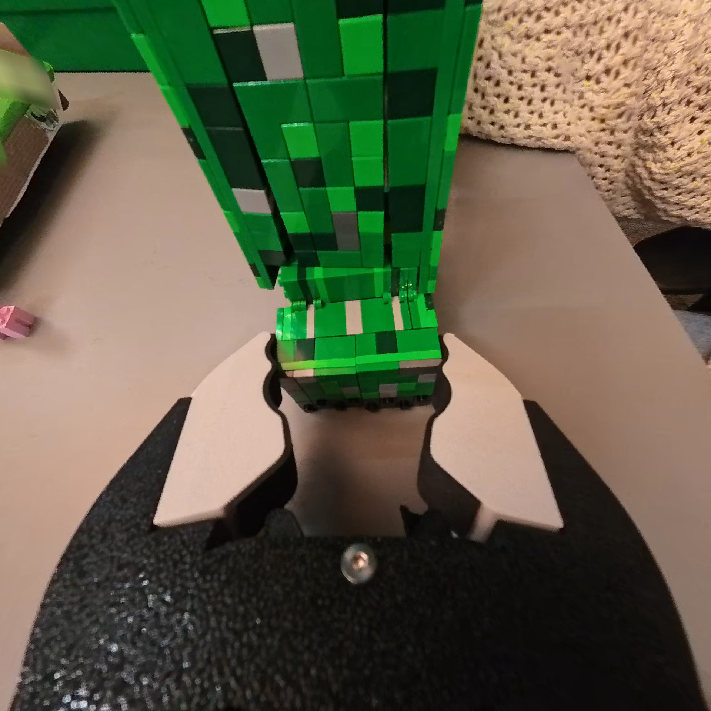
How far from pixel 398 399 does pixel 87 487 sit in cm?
16.2

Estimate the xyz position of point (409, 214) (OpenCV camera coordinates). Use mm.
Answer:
(17, -44, 94)

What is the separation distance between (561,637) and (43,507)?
0.705 feet

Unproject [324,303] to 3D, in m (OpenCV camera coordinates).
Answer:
(-0.013, -0.022, 0.126)

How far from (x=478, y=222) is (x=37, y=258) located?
1.060ft

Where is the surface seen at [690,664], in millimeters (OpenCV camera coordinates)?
(48, 44, 43)

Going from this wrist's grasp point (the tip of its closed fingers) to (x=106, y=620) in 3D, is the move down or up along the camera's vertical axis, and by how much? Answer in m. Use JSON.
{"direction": "down", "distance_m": 0.050}

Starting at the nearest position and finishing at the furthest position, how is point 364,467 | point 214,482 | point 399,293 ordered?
point 214,482, point 399,293, point 364,467

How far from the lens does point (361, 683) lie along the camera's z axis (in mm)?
38

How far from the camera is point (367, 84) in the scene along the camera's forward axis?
0.065m

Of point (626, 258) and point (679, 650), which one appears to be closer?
point (679, 650)

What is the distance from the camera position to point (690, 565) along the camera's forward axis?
0.117 metres

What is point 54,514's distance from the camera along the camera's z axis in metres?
0.146

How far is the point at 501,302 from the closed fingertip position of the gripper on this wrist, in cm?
9.3

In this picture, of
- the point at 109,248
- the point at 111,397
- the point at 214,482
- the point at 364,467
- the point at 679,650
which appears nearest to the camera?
the point at 679,650

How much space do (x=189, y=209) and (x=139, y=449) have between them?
0.225 meters

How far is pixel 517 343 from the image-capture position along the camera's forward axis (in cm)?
16.3

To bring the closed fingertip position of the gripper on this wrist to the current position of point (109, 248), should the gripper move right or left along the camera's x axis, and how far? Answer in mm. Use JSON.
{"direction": "left", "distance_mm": 184}

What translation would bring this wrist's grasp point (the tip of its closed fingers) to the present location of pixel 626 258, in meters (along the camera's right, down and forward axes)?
(0.163, -0.049, 0.035)

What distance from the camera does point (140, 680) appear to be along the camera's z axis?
1.50 inches

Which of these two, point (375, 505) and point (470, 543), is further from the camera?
point (375, 505)

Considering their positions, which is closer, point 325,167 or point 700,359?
point 325,167

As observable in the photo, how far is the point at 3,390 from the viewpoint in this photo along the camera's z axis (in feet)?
0.584

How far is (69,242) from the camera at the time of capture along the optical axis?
22.9 cm

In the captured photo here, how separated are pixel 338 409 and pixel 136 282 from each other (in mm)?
170

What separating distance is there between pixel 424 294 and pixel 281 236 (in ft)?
0.197

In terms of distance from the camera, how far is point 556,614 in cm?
4.4
